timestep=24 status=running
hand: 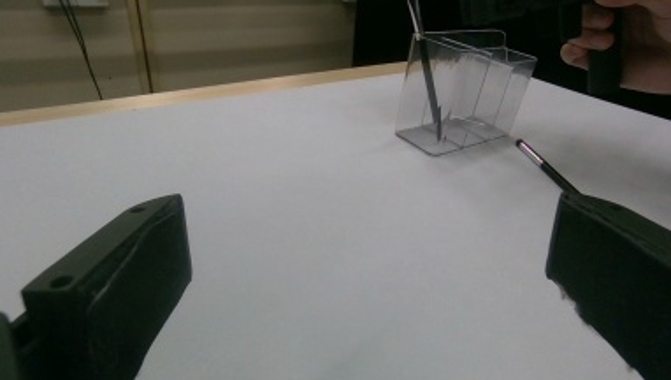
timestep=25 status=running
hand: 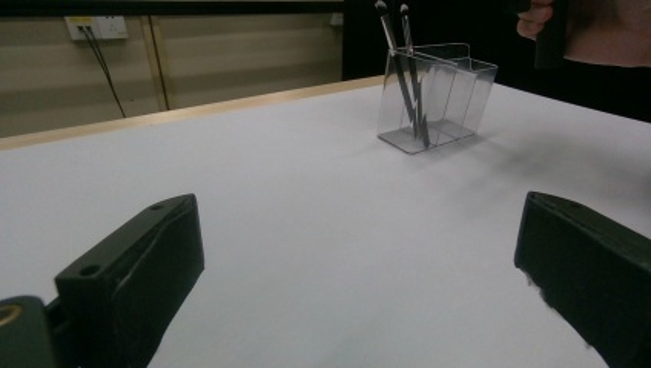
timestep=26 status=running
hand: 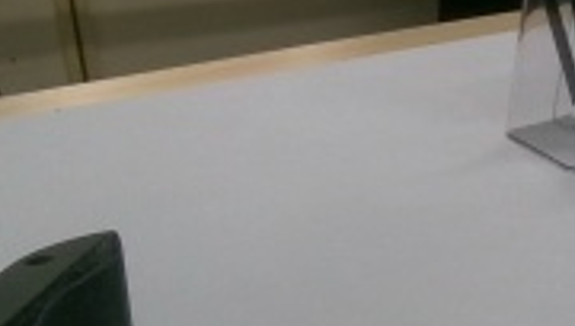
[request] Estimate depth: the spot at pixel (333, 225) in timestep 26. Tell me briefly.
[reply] Roughly 318 mm.
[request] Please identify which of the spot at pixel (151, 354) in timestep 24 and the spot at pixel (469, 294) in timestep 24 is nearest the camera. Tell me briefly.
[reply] The spot at pixel (151, 354) in timestep 24 is the nearer one.
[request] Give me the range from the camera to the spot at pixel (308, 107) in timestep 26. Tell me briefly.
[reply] Roughly 443 mm.
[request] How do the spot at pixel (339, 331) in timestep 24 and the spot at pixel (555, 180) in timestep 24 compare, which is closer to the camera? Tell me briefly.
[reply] The spot at pixel (339, 331) in timestep 24, I think.
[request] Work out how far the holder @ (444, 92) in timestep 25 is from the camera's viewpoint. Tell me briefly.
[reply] 343 mm.
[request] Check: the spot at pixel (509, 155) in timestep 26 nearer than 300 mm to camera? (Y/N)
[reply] N
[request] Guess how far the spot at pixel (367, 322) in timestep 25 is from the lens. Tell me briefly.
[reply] About 187 mm.
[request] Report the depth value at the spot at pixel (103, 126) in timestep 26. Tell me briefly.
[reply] Roughly 418 mm from the viewpoint.
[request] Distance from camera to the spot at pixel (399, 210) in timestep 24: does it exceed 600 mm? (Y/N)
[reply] N
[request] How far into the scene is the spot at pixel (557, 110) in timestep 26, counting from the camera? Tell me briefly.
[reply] Somewhere near 361 mm.
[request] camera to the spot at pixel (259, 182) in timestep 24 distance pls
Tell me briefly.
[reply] About 298 mm from the camera.
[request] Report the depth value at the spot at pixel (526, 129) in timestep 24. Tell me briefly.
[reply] Approximately 444 mm.
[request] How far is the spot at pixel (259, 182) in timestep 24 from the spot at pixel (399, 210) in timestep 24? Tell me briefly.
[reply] Just about 110 mm.
